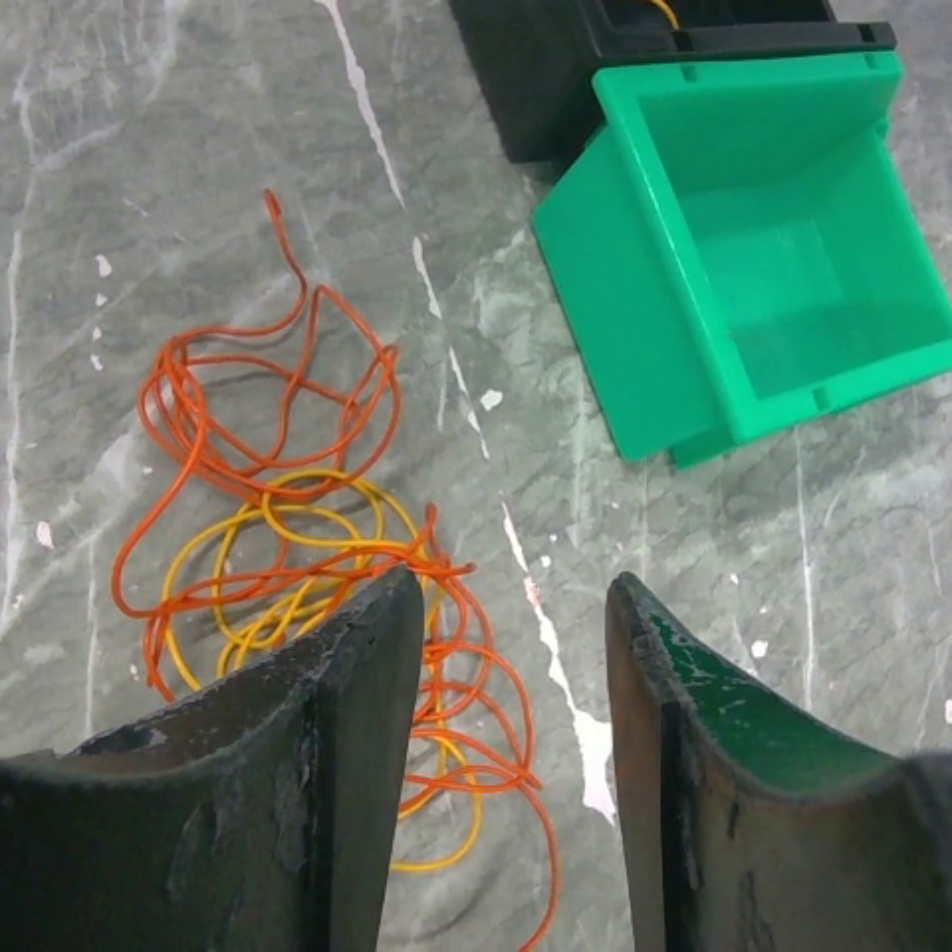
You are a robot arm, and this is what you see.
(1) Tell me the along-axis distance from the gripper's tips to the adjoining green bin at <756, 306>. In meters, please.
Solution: 0.210 m or so.
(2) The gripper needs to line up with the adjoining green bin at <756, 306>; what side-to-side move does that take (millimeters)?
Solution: Just about 94 mm right.
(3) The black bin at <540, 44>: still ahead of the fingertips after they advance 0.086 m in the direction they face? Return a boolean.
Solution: True
